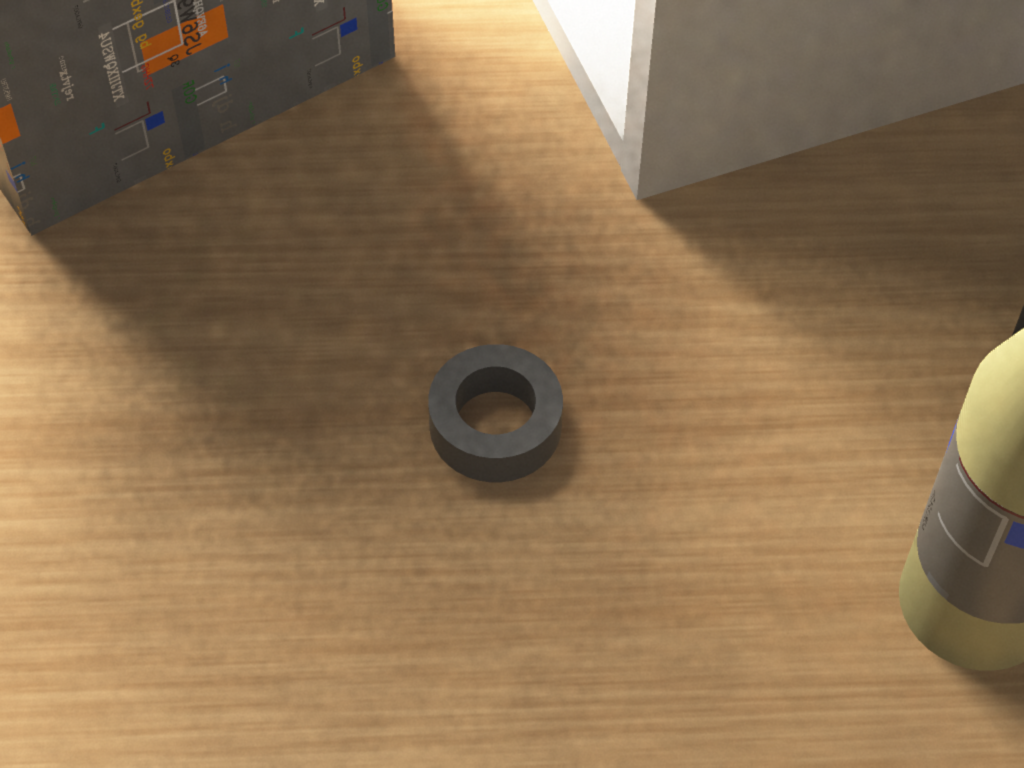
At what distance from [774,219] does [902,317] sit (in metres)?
0.07

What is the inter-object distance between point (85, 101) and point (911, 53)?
34.9 cm

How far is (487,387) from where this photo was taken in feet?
2.70

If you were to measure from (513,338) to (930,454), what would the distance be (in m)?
0.18

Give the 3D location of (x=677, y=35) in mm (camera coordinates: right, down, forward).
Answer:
(65, -138, 798)

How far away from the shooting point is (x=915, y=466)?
80.8 cm

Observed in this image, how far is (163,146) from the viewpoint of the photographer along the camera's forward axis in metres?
0.87

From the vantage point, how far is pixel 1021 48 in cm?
89.5

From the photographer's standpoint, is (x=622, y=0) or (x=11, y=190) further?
(x=622, y=0)

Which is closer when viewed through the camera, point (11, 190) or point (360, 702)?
point (360, 702)

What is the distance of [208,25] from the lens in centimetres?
83.5

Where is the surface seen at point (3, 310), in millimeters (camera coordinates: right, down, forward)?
(-213, -31, 846)

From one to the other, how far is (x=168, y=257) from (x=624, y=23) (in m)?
0.23

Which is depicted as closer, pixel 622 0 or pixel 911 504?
pixel 911 504

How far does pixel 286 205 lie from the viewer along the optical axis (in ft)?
2.88

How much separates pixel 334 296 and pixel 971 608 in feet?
0.97

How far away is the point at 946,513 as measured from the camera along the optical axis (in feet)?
2.30

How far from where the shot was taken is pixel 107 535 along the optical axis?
0.79 meters

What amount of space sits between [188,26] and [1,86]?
8.3cm

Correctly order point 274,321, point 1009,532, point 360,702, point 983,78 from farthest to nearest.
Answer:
point 983,78 > point 274,321 > point 360,702 > point 1009,532

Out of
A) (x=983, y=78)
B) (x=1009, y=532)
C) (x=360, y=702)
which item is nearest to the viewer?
(x=1009, y=532)

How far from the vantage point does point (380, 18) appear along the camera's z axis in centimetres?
89.7

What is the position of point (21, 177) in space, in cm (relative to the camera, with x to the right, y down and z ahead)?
(-20.3, -8.5, 83.6)
